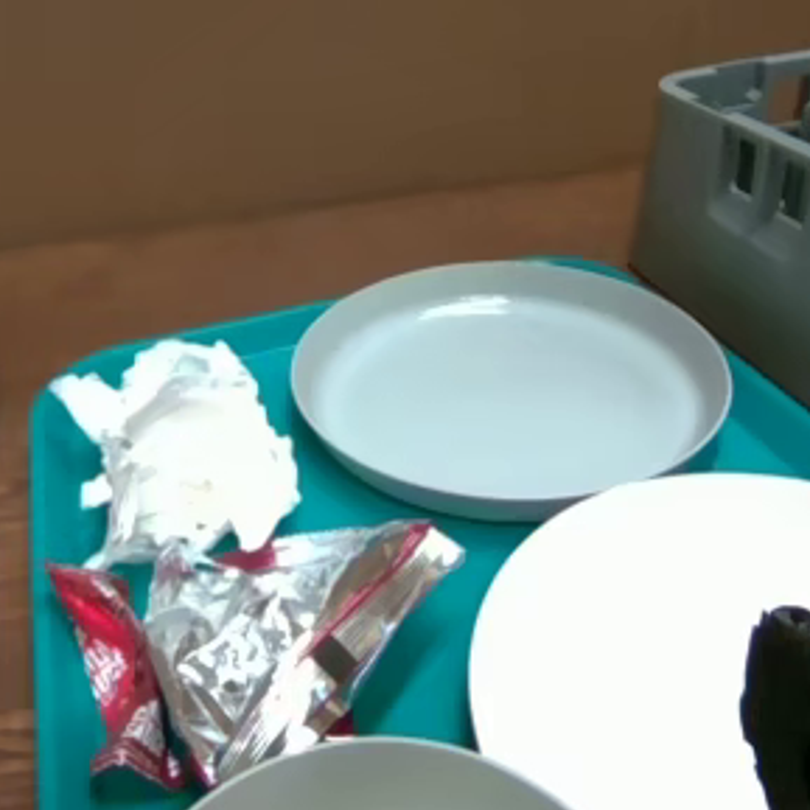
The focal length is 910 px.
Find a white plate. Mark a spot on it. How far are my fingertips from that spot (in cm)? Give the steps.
Where the fingertips would meet: pixel (309, 642), depth ≈ 9.5 cm
White plate: pixel (511, 385), depth ≈ 41.9 cm
Ahead = object depth − fingertip depth = 41.9 − 9.5 = 32.4 cm
Right of the fingertips ≈ 8.9 cm
Down from the fingertips ≈ -0.4 cm
Straight-line distance = √(ahead² + right² + down²) = √(32.4² + 8.9² + (-0.4)²) = 33.6 cm
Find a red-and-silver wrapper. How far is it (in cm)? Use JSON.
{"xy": [273, 620], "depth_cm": 27.5}
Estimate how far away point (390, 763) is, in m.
0.215
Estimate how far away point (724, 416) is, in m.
0.362
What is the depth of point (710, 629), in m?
0.290
